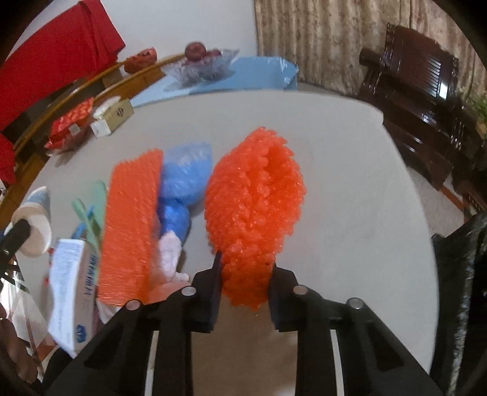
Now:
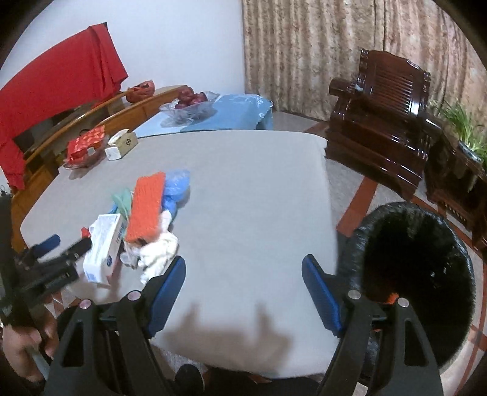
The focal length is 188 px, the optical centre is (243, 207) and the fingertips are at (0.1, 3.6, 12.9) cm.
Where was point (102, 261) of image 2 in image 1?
[68, 337]
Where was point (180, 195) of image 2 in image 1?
[196, 194]
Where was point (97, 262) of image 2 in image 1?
[62, 337]
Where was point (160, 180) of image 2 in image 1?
[153, 165]
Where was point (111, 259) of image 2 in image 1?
[83, 329]
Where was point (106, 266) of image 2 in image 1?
[76, 344]
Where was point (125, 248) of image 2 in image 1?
[100, 310]
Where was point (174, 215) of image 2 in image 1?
[186, 234]
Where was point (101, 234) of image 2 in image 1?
[60, 282]
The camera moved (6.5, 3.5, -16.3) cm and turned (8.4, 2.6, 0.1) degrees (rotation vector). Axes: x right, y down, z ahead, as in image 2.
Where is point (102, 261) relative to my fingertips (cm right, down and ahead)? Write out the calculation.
In image 1: (68, 337)
Lens distortion: too large to triangulate
Estimated depth ≈ 21.1 cm
Right of the camera ≈ -21.1 cm
Down from the camera ≈ 8.0 cm
Offset = (right, down, depth) - fingertips = (-21.1, 8.0, 21.1) - (0.1, 3.6, 12.9) = (-21.2, 4.4, 8.2) cm
Between the fingers? no
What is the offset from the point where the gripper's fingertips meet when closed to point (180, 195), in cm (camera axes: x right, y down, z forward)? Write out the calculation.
In image 1: (196, 194)
Lens distortion: small
Corrected for the turn = (196, 194) rotated by (-8.4, -2.6, -0.1) degrees = (187, 222)
Shift in y = 222 - 195 = 27 px
Pixels from centre = 222 - 207 = 15 px
Depth = (focal length · move down - pixels from centre · move ahead) / shift = (188 · 3.5 - 15 · (-16.3)) / 27 = (658 - (-244.5)) / 27 = 902.5 / 27 = 33.4 cm
Right of the camera ≈ -11.7 cm
Down from the camera ≈ -2.2 cm
Offset = (right, down, depth) - fingertips = (-11.7, -2.2, 33.4) - (0.1, 3.6, 12.9) = (-11.8, -5.8, 20.5) cm
Between the fingers? no
